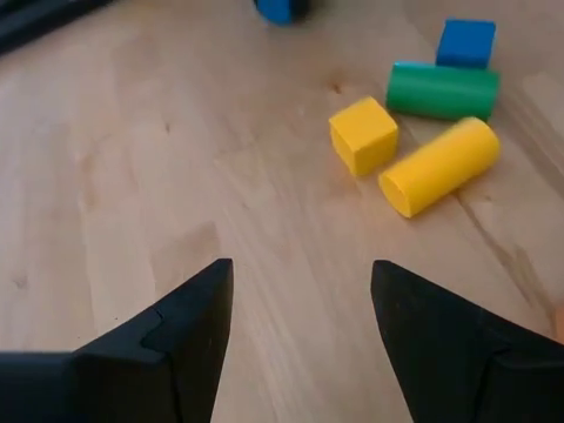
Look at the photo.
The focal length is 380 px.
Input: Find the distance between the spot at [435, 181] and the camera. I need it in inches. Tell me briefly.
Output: 8.1 inches from the camera.
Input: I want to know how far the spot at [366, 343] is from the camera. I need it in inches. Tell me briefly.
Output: The camera is 7.8 inches from the spot at [366, 343].
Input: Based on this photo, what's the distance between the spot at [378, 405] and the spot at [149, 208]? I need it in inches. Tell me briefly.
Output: About 7.4 inches, straight-line.
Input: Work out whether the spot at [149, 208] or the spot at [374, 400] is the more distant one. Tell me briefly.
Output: The spot at [149, 208].
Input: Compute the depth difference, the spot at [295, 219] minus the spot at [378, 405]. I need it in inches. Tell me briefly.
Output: Around 2.0 inches deeper.
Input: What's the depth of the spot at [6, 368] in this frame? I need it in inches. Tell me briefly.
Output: I'd estimate 1.3 inches.
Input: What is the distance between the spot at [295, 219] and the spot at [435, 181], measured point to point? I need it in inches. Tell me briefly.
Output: Estimated: 3.3 inches.
